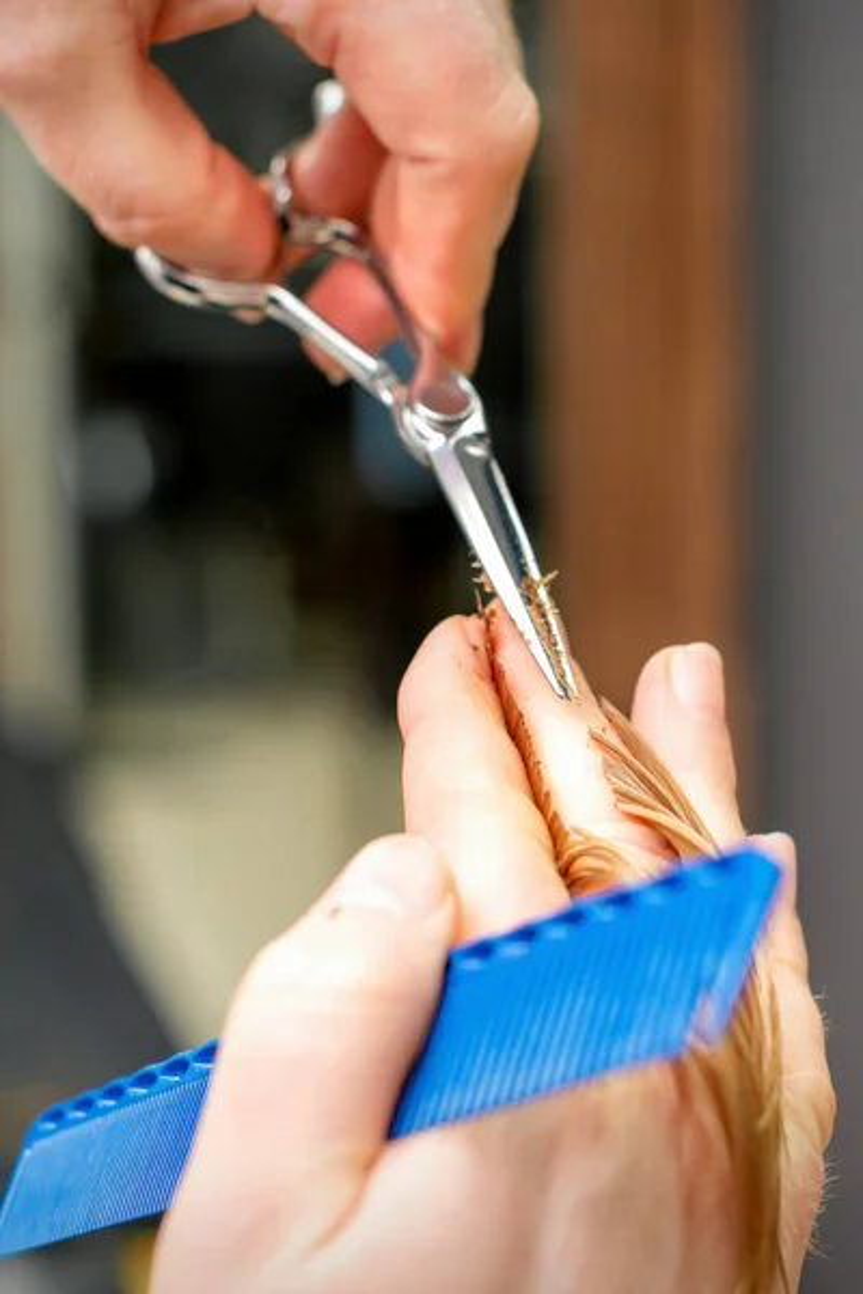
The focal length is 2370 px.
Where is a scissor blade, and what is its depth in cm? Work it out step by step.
Pixel: (503, 551)
Edges: (451, 441), (570, 695)
Span in the image = sqrt((570 - 451)**2 + (695 - 441)**2) = 280 px
Physical span ~ 4.7 cm
Depth = focal length * physical span / span in the image = 2370 * 4.7 / 280 = 39.8 cm
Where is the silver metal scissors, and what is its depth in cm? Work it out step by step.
Pixel: (408, 402)
Edges: (270, 169), (577, 691)
Span in the image = sqrt((577 - 270)**2 + (691 - 169)**2) = 606 px
Physical span ~ 10.7 cm
Depth = focal length * physical span / span in the image = 2370 * 10.7 / 606 = 41.8 cm
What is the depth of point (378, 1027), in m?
0.305
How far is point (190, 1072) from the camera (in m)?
0.341
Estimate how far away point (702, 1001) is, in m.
0.278
